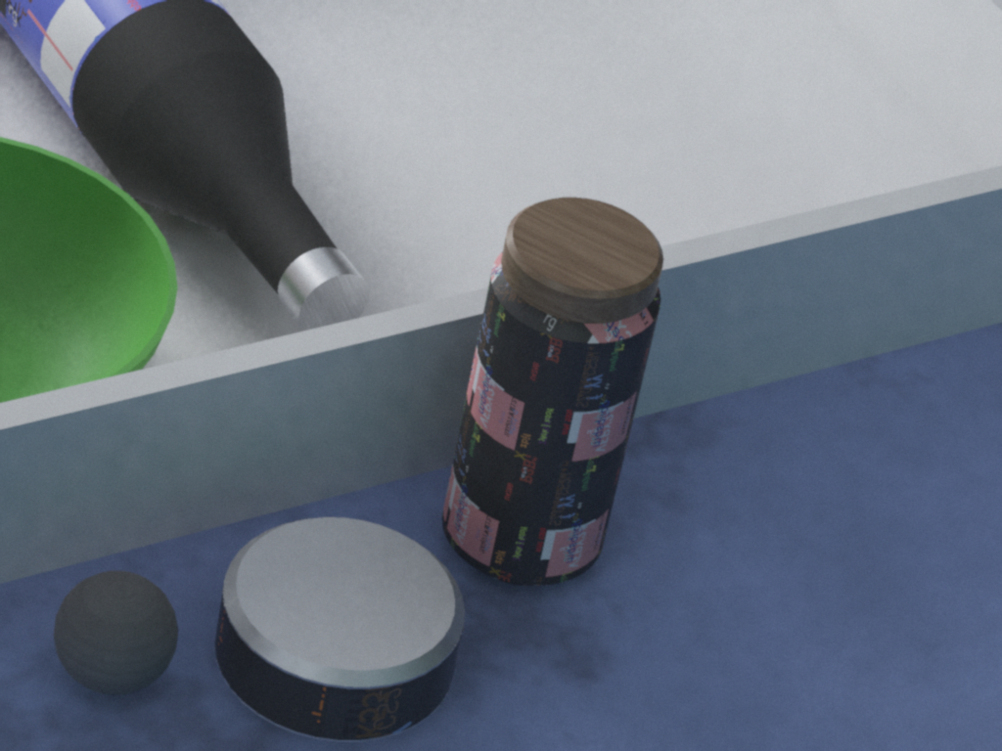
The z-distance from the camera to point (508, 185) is one hundred sixty-two centimetres.
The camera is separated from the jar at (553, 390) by one hundred thirty-seven centimetres.
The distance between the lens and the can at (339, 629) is one hundred thirty-five centimetres.
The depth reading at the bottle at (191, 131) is one hundred fifty-one centimetres.
